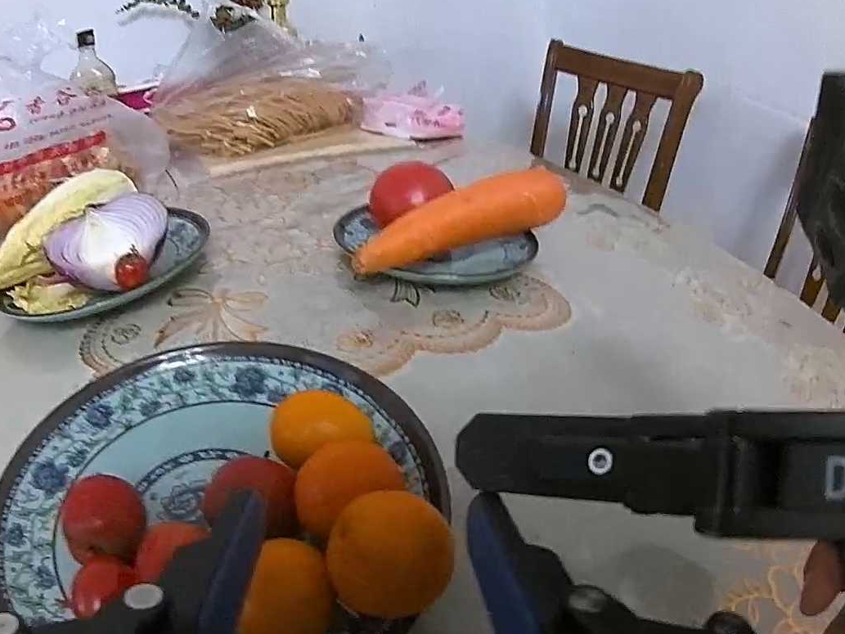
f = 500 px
1. At a constant speed, which of the carrot or the orange at x=388, y=546 would the camera reach later if heading straight for it?
the carrot
2. To crop the carrot out of the photo while keeping the orange at x=388, y=546, which edge should you trim from: bottom or top?
top
3. Suppose a depth sensor's output is colored so far things are bright and near things are dark. Which of the carrot or the orange at x=388, y=546 shows up brighter?
the carrot
4. If the blue-patterned plate at x=161, y=424 were pushed sideways toward the image's nearest edge, would it go left or right?
left
